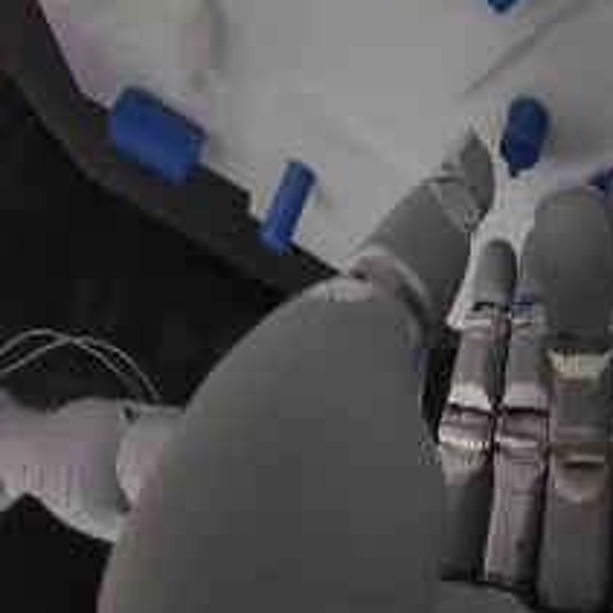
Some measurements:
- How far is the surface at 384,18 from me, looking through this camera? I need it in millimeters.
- 106 mm
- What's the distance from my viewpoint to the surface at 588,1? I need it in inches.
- 2.7 in
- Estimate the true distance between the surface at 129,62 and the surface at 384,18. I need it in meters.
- 0.165 m
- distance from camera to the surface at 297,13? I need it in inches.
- 4.9 in
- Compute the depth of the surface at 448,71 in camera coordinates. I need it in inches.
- 4.3 in
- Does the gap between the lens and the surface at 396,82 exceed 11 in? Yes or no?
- No
